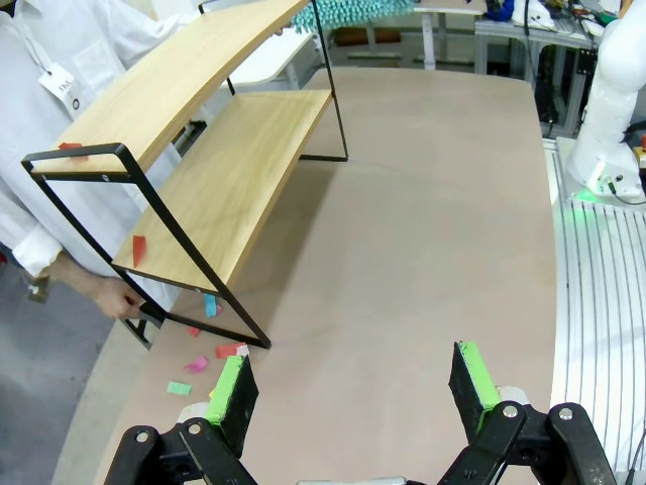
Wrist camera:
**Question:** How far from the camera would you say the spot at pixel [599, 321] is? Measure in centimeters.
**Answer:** Close to 55.2 centimeters.

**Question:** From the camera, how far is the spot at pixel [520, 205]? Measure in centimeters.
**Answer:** About 57.1 centimeters from the camera.

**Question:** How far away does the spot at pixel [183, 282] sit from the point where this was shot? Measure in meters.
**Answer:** It's about 0.404 meters away.

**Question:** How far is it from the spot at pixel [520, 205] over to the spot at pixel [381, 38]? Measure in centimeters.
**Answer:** I'd say 299.0 centimeters.

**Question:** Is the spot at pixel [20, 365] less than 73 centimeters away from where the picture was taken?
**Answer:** Nope.

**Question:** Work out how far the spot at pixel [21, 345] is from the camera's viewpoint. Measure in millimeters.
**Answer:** Looks like 1658 millimeters.

